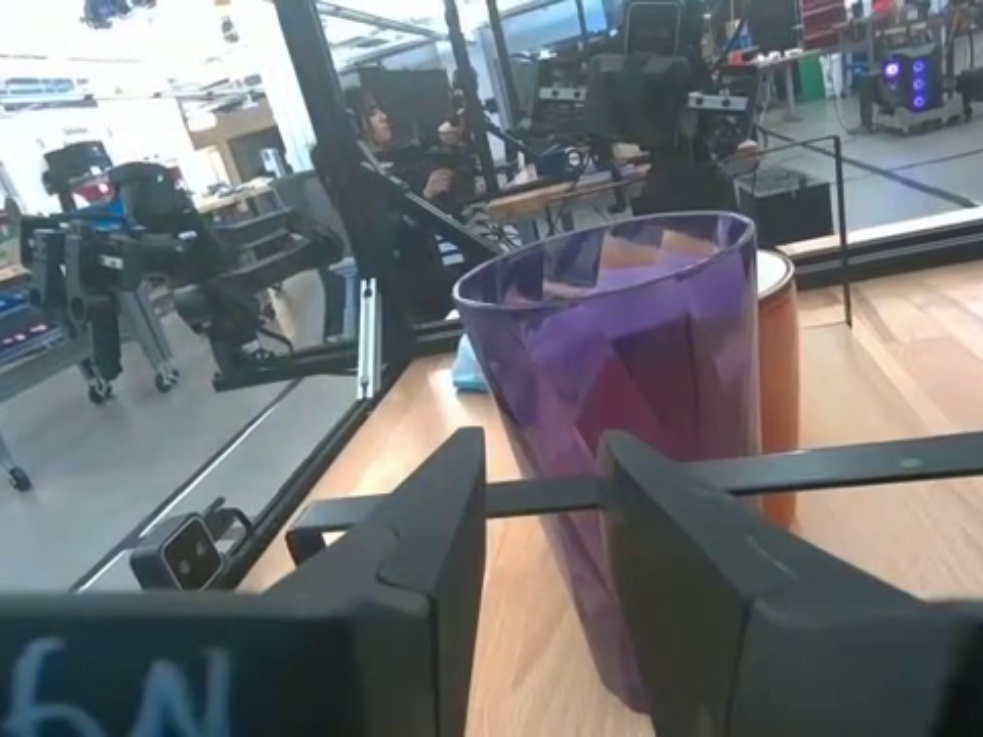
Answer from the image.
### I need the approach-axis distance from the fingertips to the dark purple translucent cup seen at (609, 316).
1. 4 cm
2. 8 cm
2.

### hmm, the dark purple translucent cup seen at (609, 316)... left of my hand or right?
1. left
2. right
2.

